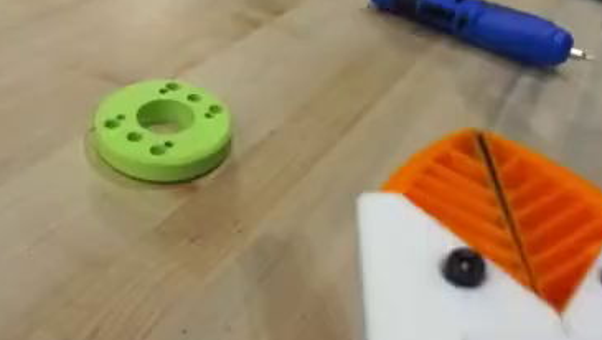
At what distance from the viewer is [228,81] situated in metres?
0.48

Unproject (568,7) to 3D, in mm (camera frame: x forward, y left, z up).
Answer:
(705, -326, 198)

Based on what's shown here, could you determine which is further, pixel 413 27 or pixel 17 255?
pixel 413 27

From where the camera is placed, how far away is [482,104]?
1.689 feet

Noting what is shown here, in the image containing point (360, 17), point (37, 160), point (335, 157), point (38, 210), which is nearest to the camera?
point (38, 210)

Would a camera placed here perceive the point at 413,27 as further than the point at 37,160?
Yes

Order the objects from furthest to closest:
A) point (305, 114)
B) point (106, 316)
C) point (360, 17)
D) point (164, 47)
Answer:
point (360, 17), point (164, 47), point (305, 114), point (106, 316)

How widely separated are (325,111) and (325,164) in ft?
0.20

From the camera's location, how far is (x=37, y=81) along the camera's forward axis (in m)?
0.44

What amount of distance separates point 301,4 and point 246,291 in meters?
0.35

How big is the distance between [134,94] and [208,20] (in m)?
0.16

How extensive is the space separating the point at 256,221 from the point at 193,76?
159 millimetres

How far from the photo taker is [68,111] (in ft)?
1.39

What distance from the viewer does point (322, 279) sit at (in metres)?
0.35

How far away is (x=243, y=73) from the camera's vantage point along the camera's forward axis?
0.49m

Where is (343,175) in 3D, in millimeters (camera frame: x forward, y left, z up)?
(420, -30, -4)

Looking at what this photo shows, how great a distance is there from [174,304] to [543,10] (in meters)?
0.57

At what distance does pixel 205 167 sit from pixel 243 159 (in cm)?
3.2

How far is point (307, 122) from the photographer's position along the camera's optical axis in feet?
1.50

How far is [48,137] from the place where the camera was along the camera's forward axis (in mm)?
403

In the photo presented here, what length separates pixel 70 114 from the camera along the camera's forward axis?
423 millimetres

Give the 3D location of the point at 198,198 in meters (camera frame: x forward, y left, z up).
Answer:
(0.382, 0.064, -0.018)

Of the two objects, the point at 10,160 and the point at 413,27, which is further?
the point at 413,27
